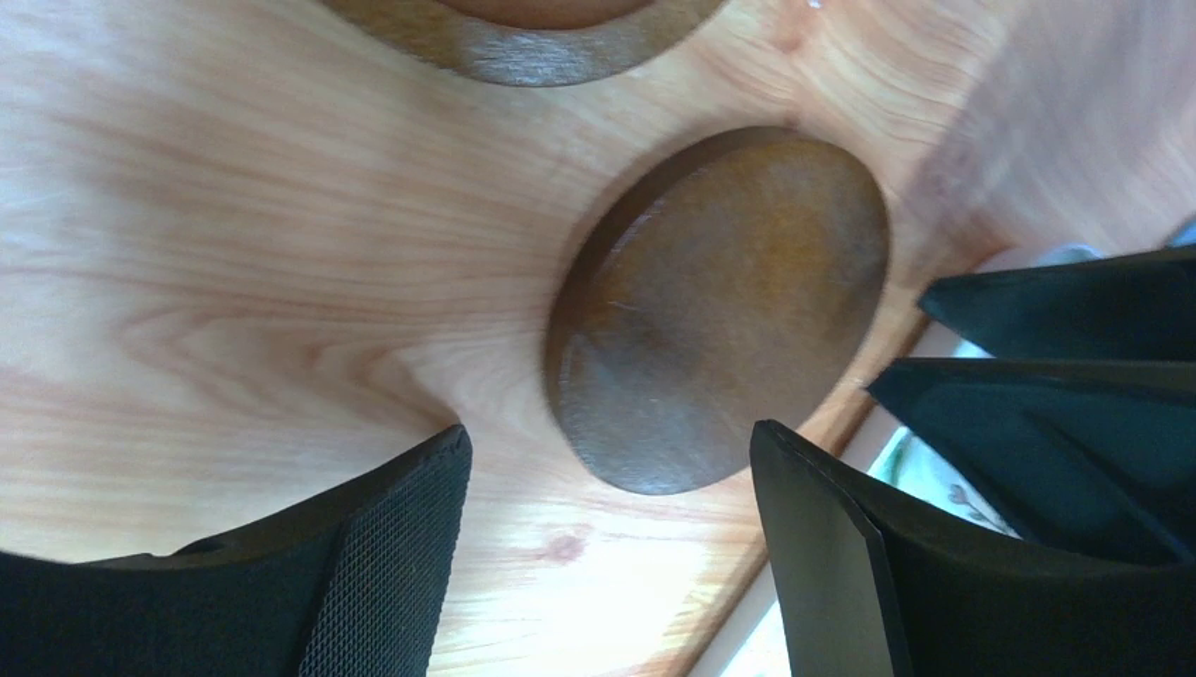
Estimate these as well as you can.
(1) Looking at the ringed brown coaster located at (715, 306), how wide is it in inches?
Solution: 4 inches
